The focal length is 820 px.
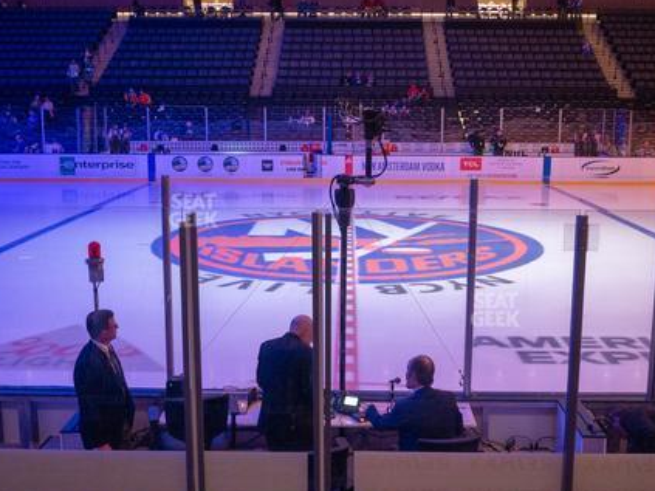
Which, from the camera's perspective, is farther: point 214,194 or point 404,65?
point 404,65

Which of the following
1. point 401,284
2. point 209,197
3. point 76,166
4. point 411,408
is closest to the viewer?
point 411,408

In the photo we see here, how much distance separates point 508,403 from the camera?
5.83 m

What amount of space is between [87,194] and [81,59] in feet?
33.2

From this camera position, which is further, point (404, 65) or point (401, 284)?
point (404, 65)

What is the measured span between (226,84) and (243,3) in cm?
695

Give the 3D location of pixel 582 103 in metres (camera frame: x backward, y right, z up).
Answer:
(-24.33, 7.63, 4.25)

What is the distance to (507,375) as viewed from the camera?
7195 millimetres

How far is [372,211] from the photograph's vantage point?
6.08 m

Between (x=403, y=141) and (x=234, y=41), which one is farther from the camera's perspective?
(x=234, y=41)

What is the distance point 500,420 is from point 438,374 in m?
1.61

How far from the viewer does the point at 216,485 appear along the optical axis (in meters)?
4.27

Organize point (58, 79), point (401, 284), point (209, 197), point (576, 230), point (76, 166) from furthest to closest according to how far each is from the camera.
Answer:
1. point (58, 79)
2. point (76, 166)
3. point (209, 197)
4. point (401, 284)
5. point (576, 230)

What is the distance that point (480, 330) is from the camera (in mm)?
8455

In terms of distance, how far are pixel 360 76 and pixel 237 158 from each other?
22.3 ft

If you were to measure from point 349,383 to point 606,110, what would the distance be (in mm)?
16080

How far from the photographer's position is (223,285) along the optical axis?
10.5 metres

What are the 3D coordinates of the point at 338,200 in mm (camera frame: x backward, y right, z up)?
(-5853, 78, 320)

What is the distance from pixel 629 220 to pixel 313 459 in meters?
7.42

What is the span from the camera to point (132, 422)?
559 centimetres

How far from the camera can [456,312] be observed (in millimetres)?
9309

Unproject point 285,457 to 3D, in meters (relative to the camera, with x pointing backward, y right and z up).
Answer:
(-4.26, -0.22, -1.10)

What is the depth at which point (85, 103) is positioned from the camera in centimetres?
2407
